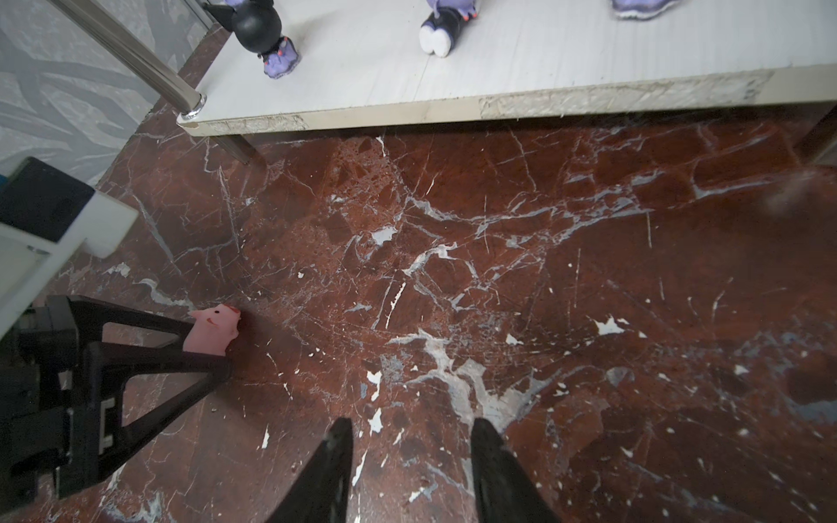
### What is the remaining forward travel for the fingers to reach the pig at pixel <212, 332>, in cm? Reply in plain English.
11.7 centimeters from the fingertips.

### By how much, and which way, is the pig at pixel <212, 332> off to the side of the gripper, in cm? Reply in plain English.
Should be 15.2 centimeters to the left.

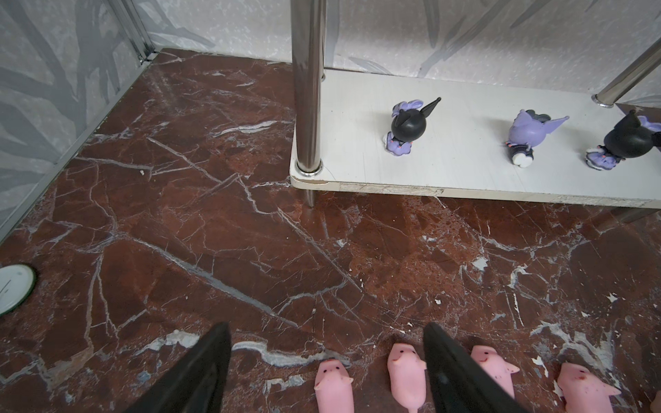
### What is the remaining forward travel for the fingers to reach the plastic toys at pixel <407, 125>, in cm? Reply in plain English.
18.7 centimeters from the fingertips.

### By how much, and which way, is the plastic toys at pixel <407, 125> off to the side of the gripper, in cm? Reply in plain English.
Should be 8.2 centimeters to the right.

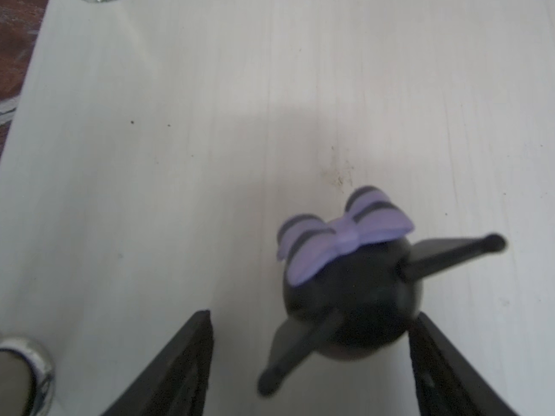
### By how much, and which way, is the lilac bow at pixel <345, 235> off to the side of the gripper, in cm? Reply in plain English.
Should be 0.7 centimeters to the right.

